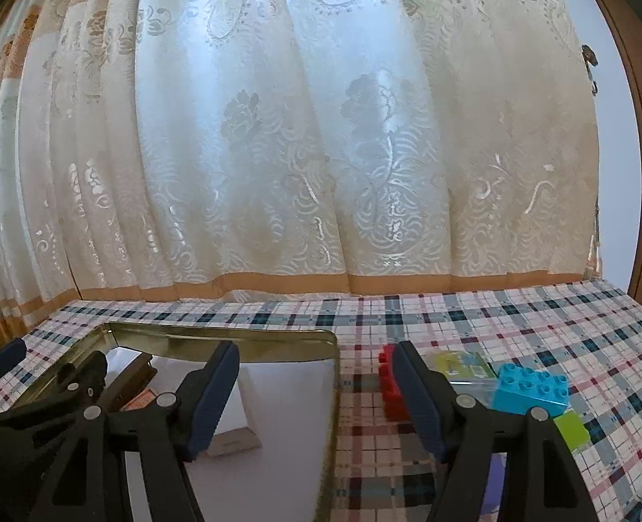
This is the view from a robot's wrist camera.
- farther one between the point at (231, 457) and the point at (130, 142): the point at (130, 142)
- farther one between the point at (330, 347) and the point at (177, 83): the point at (177, 83)
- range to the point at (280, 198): 14 in
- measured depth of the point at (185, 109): 13 in
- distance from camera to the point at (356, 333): 12 in
